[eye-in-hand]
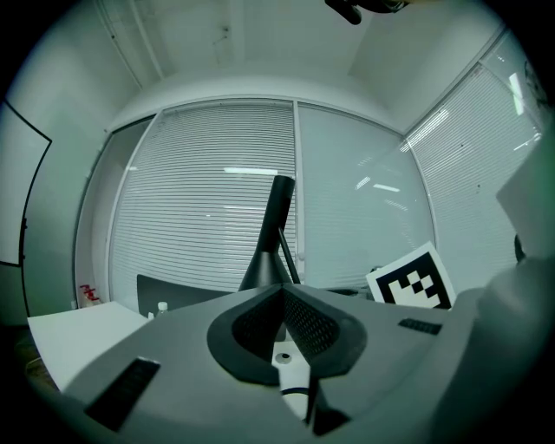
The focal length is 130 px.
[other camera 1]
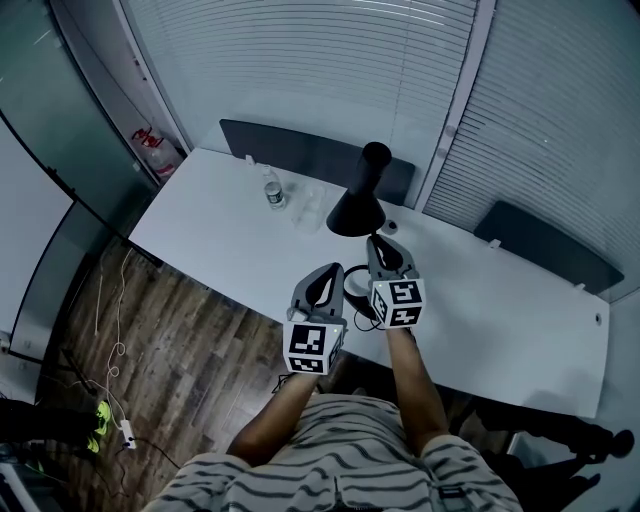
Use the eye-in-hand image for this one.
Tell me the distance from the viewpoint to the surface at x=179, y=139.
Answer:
0.707 m
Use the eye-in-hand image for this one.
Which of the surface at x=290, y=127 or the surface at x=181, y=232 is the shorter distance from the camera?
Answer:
the surface at x=181, y=232
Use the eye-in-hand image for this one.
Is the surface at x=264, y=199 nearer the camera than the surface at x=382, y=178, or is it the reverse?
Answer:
the surface at x=264, y=199
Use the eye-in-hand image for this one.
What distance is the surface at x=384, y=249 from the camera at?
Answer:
0.679 m
